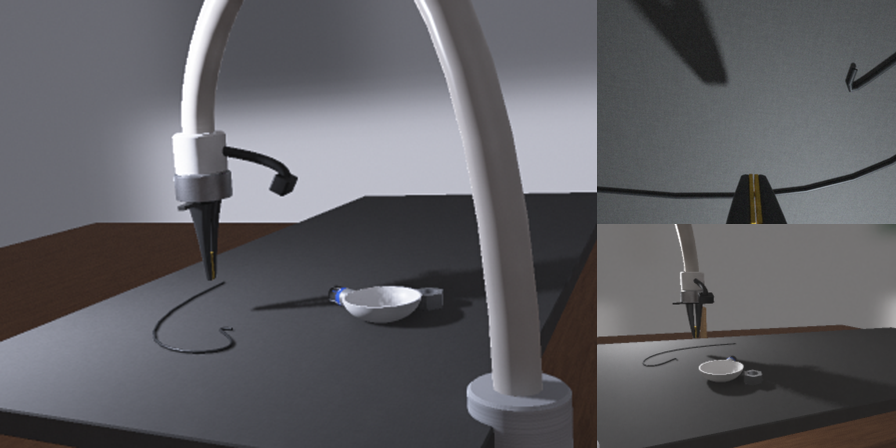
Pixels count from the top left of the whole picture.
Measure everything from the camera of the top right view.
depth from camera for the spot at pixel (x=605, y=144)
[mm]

207

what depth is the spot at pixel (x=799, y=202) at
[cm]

23.8

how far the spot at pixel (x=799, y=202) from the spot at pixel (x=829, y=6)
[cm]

18.0

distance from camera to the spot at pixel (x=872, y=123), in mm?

193

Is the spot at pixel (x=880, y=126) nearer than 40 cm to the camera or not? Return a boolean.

True

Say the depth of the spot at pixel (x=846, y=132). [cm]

19.8

